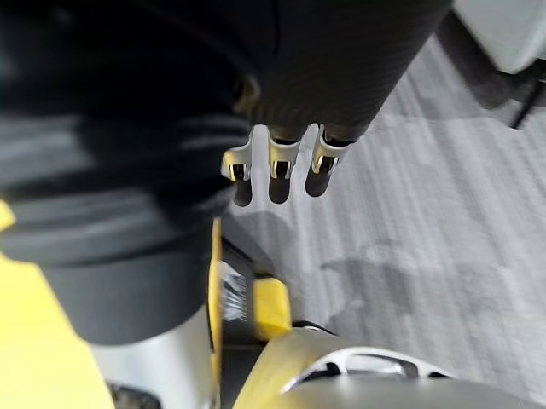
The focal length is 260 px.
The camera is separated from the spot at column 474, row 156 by 22.1 inches.
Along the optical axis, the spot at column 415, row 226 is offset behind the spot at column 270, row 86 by 18.8 inches.
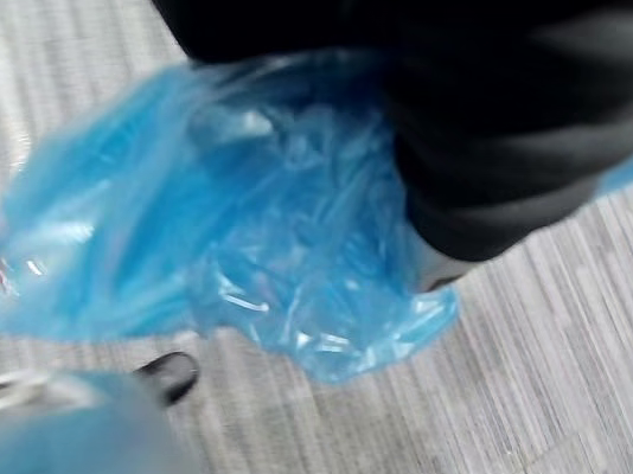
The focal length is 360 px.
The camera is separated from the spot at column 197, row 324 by 5.1 inches.
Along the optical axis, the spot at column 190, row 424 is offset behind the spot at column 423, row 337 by 14.8 inches.
